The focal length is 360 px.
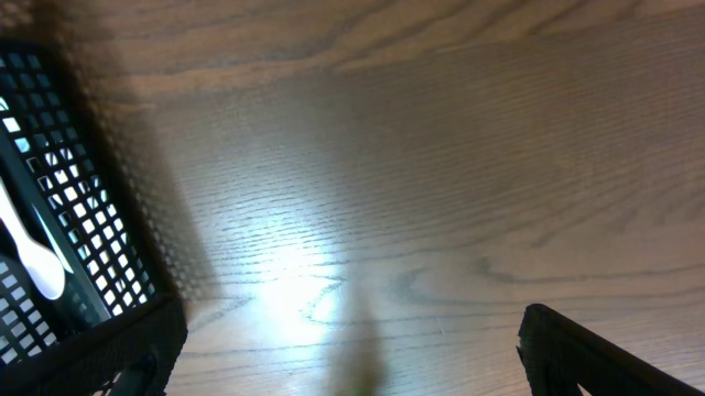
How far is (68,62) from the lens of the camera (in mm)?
258

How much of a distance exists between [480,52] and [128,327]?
0.27 m

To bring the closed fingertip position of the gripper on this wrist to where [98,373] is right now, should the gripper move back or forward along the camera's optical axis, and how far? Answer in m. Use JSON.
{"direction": "back", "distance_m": 0.029}

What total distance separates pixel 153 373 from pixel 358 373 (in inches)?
12.56

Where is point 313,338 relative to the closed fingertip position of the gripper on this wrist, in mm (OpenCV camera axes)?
(-35, 104, 254)

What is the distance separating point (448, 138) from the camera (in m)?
0.29

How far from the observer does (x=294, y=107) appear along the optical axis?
0.27m

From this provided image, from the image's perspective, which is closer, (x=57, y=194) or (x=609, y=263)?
(x=57, y=194)

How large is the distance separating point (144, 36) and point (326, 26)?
13.1 centimetres

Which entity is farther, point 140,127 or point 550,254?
point 550,254

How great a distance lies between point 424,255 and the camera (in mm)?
321

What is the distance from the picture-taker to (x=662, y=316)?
35.1cm

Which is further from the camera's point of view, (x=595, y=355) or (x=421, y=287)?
(x=421, y=287)

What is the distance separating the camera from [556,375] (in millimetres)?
81

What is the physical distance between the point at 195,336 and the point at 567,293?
1.182ft

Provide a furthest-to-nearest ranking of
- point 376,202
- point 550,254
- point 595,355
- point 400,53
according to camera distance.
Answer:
point 550,254 → point 376,202 → point 400,53 → point 595,355

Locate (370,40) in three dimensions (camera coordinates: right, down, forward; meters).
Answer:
(0.016, -0.114, 0.260)

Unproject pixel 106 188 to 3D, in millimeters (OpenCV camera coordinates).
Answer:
(-187, -6, 272)

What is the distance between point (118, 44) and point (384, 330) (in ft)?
1.07

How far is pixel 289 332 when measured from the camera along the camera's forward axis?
34.5 centimetres

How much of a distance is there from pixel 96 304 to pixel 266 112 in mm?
175

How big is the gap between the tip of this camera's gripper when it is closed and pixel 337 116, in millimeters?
207

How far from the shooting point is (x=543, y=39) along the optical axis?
0.862 ft

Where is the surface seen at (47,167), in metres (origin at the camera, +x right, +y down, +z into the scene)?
(-0.187, -0.018, 0.219)

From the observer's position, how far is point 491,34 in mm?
261

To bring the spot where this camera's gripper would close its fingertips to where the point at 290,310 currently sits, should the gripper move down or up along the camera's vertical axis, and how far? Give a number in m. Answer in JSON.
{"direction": "down", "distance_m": 0.073}

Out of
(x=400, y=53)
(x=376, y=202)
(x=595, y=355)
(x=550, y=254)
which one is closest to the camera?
(x=595, y=355)
